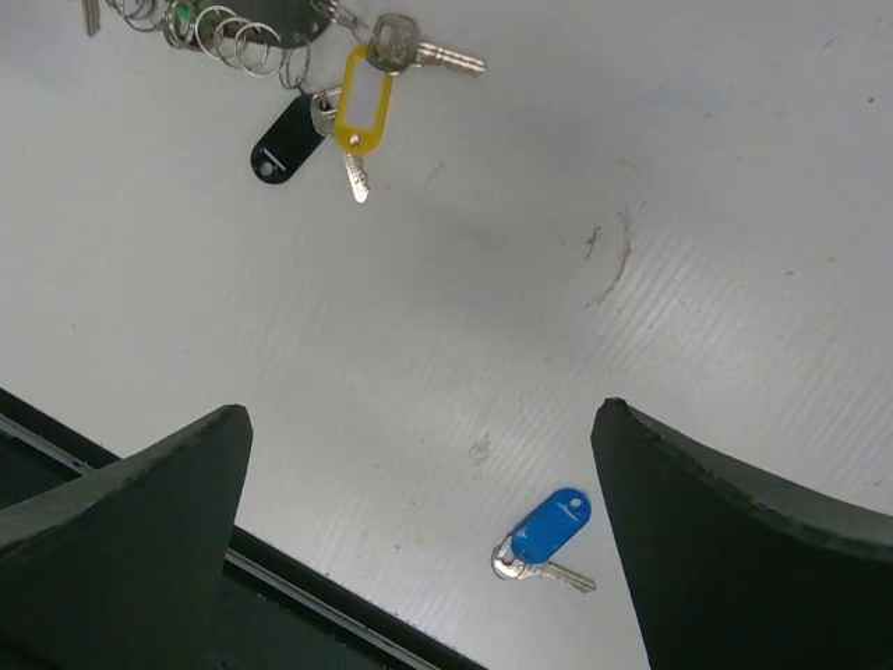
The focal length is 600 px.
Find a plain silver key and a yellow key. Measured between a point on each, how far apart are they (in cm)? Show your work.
Plain silver key: at (396, 48), depth ≈ 27.0 cm
Yellow key: at (364, 101), depth ≈ 27.9 cm
Gap across the image ≈ 2.6 cm
Depth gap = 27.9 - 27.0 = 0.9 cm
Total distance = √(gap across the image² + depth gap²) = √(2.6² + 0.9²) = 2.8 cm
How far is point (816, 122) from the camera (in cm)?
24.8
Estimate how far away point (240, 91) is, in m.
0.29
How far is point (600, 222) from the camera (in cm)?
27.3
